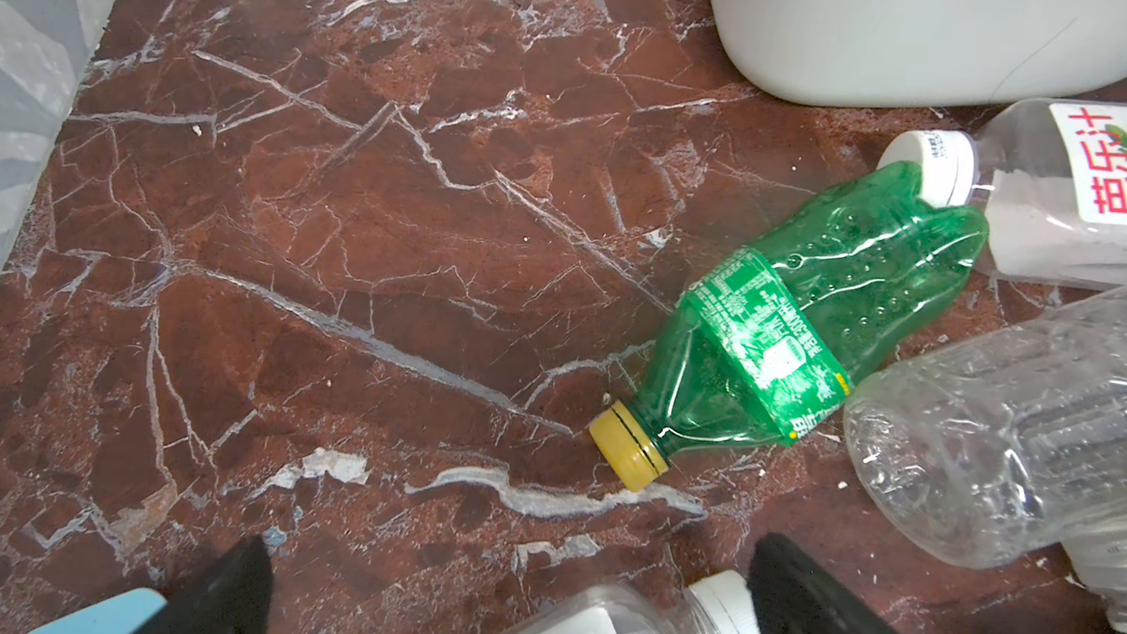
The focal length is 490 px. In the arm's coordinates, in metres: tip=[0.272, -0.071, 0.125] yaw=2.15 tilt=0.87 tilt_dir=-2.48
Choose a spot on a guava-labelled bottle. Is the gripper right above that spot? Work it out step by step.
Guava-labelled bottle: pixel (1084, 177)
Where the gripper would land: (533, 537)
Gap right in the picture ~ 0.211 m
Gap up in the picture ~ 0.114 m
Picture right, in the arm's axes = (cos(yaw), sin(yaw)) = (cos(2.15), sin(2.15)) = (-0.547, 0.837)
Picture up, in the arm's axes = (-sin(yaw), cos(yaw)) = (-0.837, -0.547)
Move = gap right * picture right + gap up * picture up = 0.211 * (-0.547, 0.837) + 0.114 * (-0.837, -0.547) = (-0.211, 0.114) m
New position = tip + move = (0.272, -0.071) + (-0.211, 0.114) = (0.061, 0.043) m
Distance to move = sqrt((-0.211)**2 + 0.114**2) = 0.240 m
Lined up (within 0.02 m)? 0.240 >= 0.02, so no
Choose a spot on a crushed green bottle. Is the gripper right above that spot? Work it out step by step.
Crushed green bottle: pixel (805, 310)
Where the gripper would land: (533, 537)
Gap right in the picture ~ 0.108 m
Gap up in the picture ~ 0.074 m
Picture right, in the arm's axes = (cos(yaw), sin(yaw)) = (cos(2.15), sin(2.15)) = (-0.547, 0.837)
Picture up, in the arm's axes = (-sin(yaw), cos(yaw)) = (-0.837, -0.547)
Move = gap right * picture right + gap up * picture up = 0.108 * (-0.547, 0.837) + 0.074 * (-0.837, -0.547) = (-0.121, 0.050) m
New position = tip + move = (0.272, -0.071) + (-0.121, 0.050) = (0.151, -0.021) m
Distance to move = sqrt((-0.121)**2 + 0.050**2) = 0.131 m
Lined up (within 0.02 m)? 0.131 >= 0.02, so no
